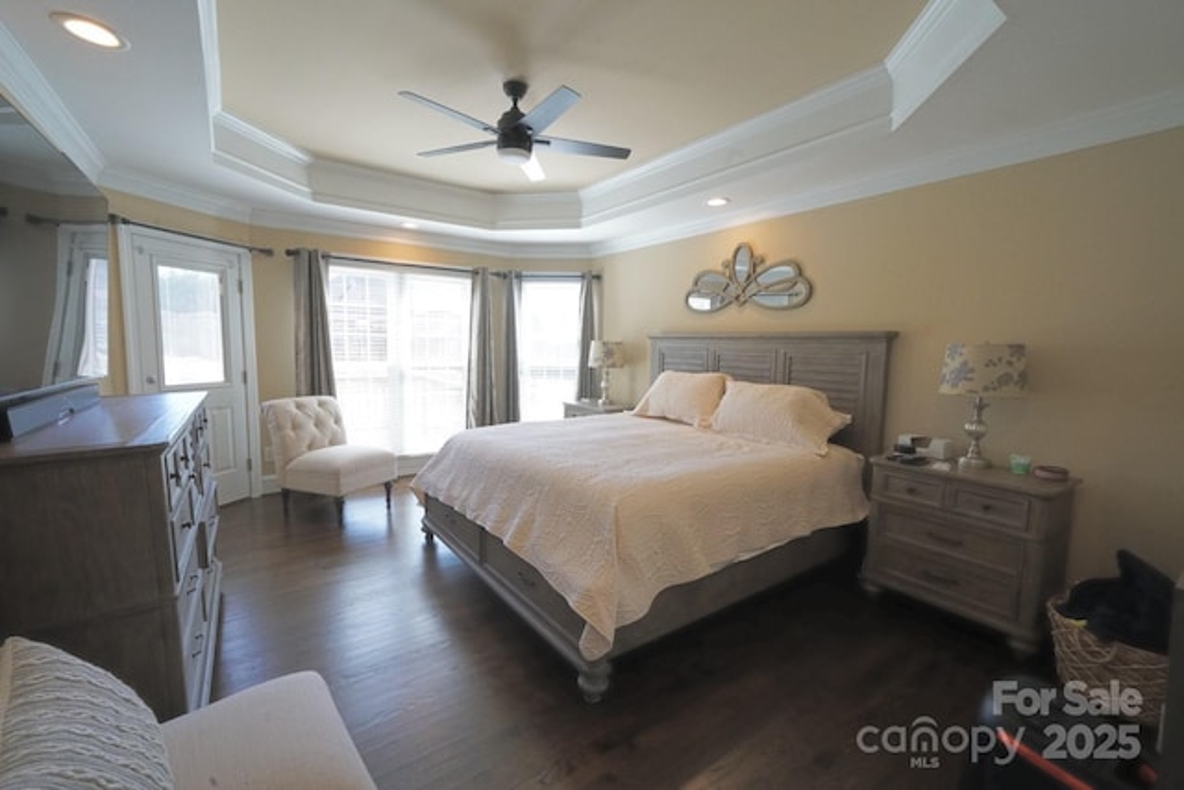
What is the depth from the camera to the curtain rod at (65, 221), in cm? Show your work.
Edge pixels: (24, 218), (108, 223)
Physical size across the view ≈ 27.7 cm
Size in pixels = √((108 - 24)² + (223 - 218)²) = 84 px
Focal length ≈ 490 px
Depth = focal length × physical size / size in pixels = 490 × 27.7 / 84 = 161.6 cm
